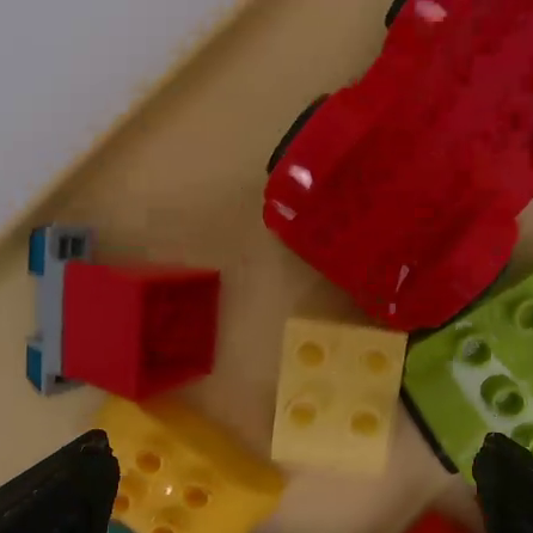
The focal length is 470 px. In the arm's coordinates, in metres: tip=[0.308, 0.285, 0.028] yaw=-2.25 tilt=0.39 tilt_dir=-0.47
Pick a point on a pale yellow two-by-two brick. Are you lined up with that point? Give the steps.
Pale yellow two-by-two brick: at (338, 394)
Where the gripper would land: (303, 405)
Gap right in the image ≈ 0.010 m
Gap up in the image ≈ 0.004 m
Image right, in the arm's axes = (cos(yaw), sin(yaw)) = (cos(-2.25), sin(-2.25)) = (-0.628, -0.778)
Image up, in the arm's axes = (-sin(yaw), cos(yaw)) = (0.778, -0.628)
Move = gap right × image right + gap up × image up = 0.010 × (-0.628, -0.778) + 0.004 × (0.778, -0.628) = (-0.003, -0.010) m
Goal = tip + move = (0.308, 0.285) + (-0.003, -0.010) = (0.305, 0.275) m
Distance to move = √((-0.003)² + (-0.010)²) = 0.010 m
Lined up (within 0.02 m)? 0.010 < 0.02, so yes
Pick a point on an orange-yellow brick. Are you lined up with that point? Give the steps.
Orange-yellow brick: at (189, 481)
Where the gripper would land: (303, 405)
Gap right in the image ≈ -0.033 m
Gap up in the image ≈ -0.023 m
Image right, in the arm's axes = (cos(yaw), sin(yaw)) = (cos(-2.25), sin(-2.25)) = (-0.628, -0.778)
Image up, in the arm's axes = (-sin(yaw), cos(yaw)) = (0.778, -0.628)
Move = gap right × image right + gap up × image up = -0.033 × (-0.628, -0.778) + (-0.023) × (0.778, -0.628) = (0.003, 0.040) m
Goal = tip + move = (0.308, 0.285) + (0.003, 0.040) = (0.311, 0.325) m
Distance to move = √(0.003² + 0.040²) = 0.040 m
Lined up (within 0.02 m)? 0.040 ≥ 0.02, so no
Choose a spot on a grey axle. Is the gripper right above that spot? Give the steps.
Grey axle: at (53, 311)
Where the gripper would land: (303, 405)
Gap right in the image ≈ -0.072 m
Gap up in the image ≈ 0.025 m
Image right, in the arm's axes = (cos(yaw), sin(yaw)) = (cos(-2.25), sin(-2.25)) = (-0.628, -0.778)
Image up, in the arm's axes = (-sin(yaw), cos(yaw)) = (0.778, -0.628)
Move = gap right × image right + gap up × image up = -0.072 × (-0.628, -0.778) + 0.025 × (0.778, -0.628) = (0.065, 0.040) m
Goal = tip + move = (0.308, 0.285) + (0.065, 0.040) = (0.373, 0.325) m
Distance to move = √(0.065² + 0.040²) = 0.076 m
Lined up (within 0.02 m)? 0.076 ≥ 0.02, so no
